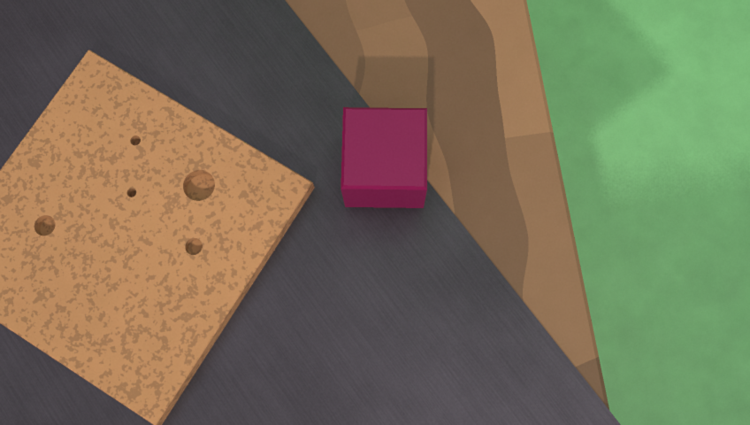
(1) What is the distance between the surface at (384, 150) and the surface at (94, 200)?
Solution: 12.9 centimetres
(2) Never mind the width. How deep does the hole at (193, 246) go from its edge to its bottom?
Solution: 0.5 centimetres
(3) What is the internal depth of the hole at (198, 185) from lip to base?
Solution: 0.7 centimetres
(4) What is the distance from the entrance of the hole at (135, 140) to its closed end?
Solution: 0.6 centimetres
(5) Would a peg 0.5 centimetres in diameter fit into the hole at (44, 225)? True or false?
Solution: true
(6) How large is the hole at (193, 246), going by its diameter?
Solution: 0.7 centimetres
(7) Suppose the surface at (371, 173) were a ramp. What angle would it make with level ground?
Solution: 0°
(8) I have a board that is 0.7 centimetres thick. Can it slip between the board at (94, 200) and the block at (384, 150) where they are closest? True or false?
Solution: true
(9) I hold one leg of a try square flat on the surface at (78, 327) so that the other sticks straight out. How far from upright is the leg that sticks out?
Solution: 0°
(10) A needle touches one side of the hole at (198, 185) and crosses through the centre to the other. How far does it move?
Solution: 1.4 centimetres
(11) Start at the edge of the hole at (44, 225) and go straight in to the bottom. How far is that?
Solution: 0.6 centimetres
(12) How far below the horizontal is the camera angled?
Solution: 77°
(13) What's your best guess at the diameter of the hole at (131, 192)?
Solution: 0.4 centimetres
